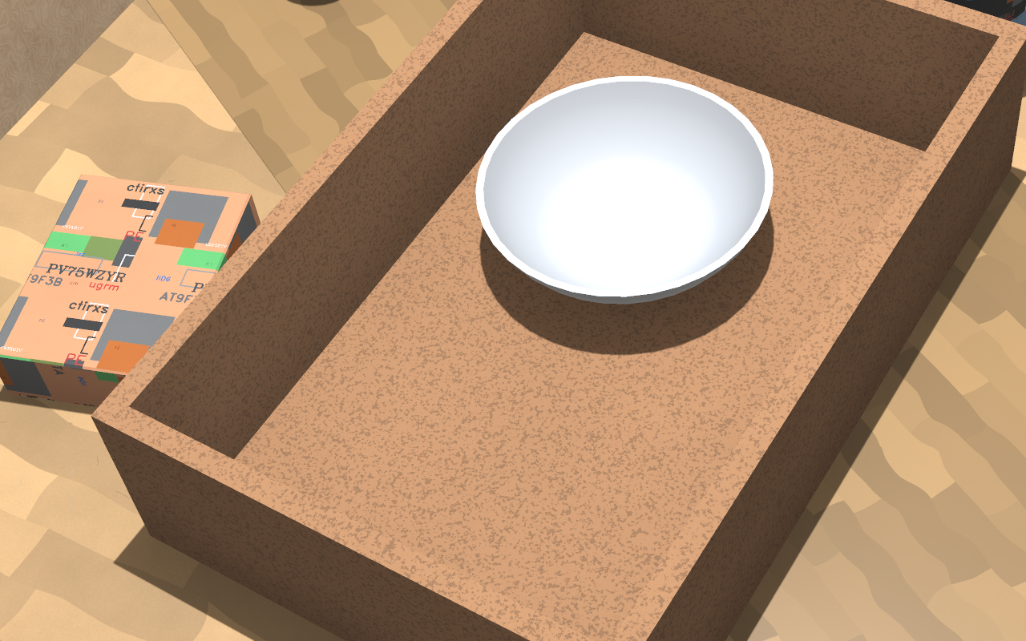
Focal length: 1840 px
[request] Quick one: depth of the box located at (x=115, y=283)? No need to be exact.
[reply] 70 centimeters
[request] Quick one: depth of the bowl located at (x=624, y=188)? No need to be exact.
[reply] 73 centimeters
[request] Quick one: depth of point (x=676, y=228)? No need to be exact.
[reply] 72 centimeters
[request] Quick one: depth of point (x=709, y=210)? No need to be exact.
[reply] 72 centimeters
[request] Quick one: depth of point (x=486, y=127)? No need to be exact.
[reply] 75 centimeters
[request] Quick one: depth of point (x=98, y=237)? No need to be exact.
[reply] 72 centimeters
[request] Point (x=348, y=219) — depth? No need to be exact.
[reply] 68 centimeters
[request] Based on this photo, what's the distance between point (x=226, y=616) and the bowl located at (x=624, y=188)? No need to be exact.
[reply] 23 centimeters
